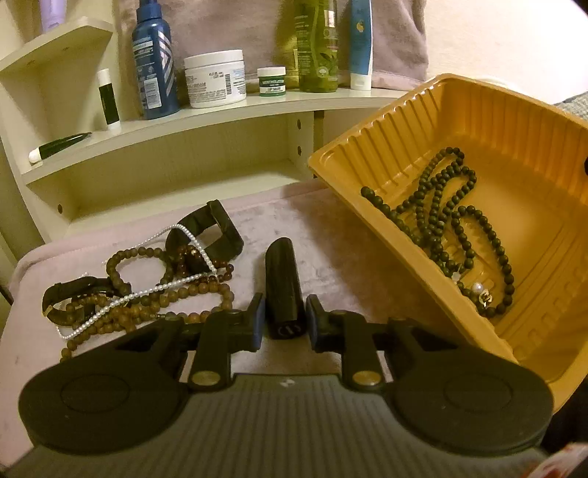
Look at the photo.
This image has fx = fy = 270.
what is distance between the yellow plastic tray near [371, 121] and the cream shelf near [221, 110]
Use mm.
141 mm.
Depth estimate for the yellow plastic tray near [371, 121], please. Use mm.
240 mm.
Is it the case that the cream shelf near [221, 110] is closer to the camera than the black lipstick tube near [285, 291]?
No.
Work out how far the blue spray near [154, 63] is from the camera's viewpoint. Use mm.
199 mm.
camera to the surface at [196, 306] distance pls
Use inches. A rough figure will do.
7 in.
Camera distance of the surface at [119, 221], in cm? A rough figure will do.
27 cm.
